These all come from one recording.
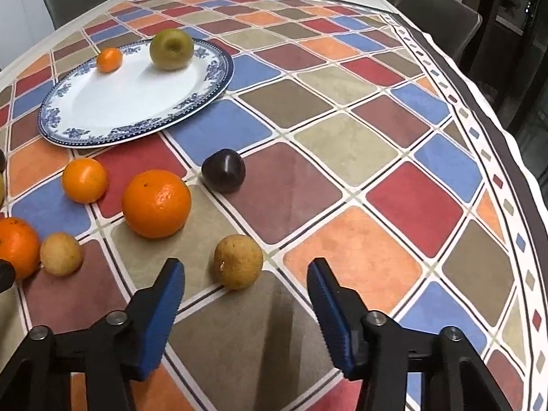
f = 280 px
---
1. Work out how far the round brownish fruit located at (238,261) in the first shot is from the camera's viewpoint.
Estimated at 13.1 cm.
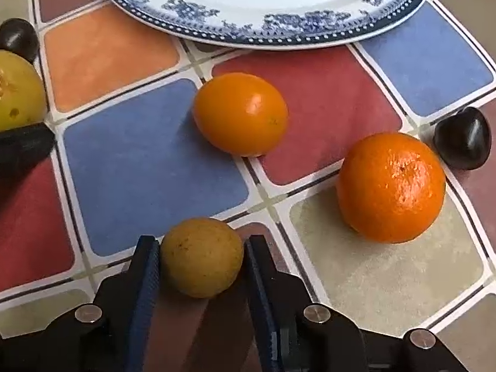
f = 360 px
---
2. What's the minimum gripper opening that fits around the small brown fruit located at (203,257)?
Probably around 2.6 cm.
